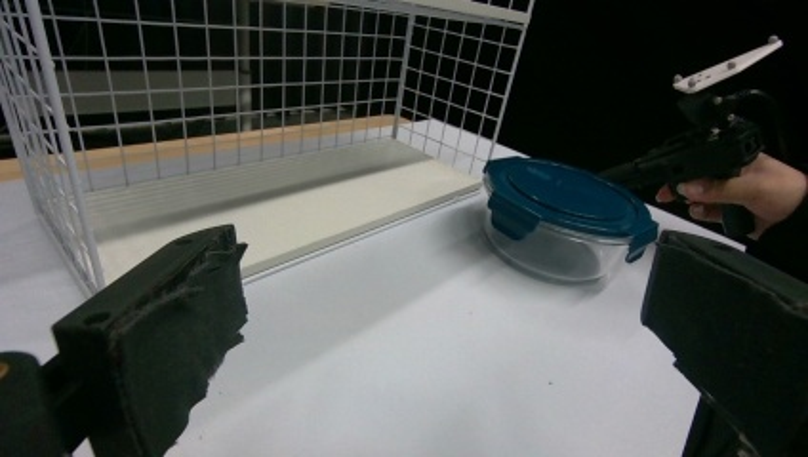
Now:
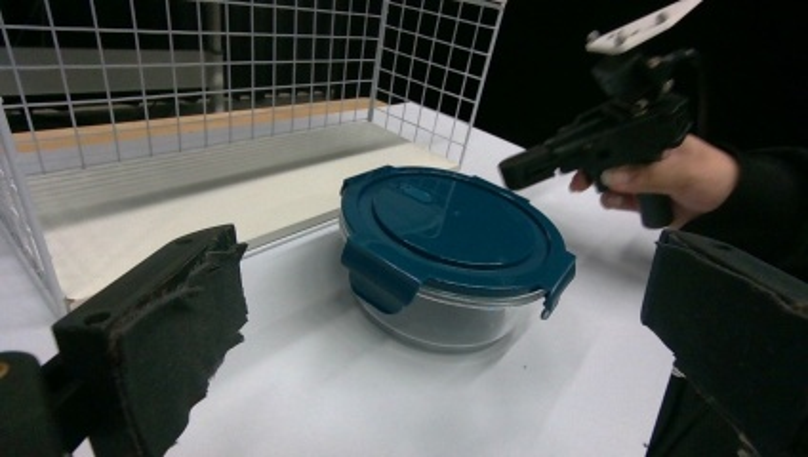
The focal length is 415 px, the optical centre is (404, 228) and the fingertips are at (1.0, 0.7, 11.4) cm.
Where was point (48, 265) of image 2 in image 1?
[99, 278]
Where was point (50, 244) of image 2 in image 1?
[101, 258]
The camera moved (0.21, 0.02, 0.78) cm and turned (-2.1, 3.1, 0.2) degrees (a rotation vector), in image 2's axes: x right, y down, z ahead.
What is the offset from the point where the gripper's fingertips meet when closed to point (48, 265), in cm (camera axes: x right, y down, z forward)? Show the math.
Same point in image 1: (99, 278)
Lens distortion: small, but the point shifts too little to triangulate reliably
Estimated depth ≈ 20.4 cm
Right of the camera ≈ -17.7 cm
Down from the camera ≈ 1.8 cm
Offset = (right, down, depth) - fingertips = (-17.7, 1.8, 20.4) - (1.0, 0.7, 11.4) = (-18.7, 1.1, 9.0) cm
Between the fingers? no
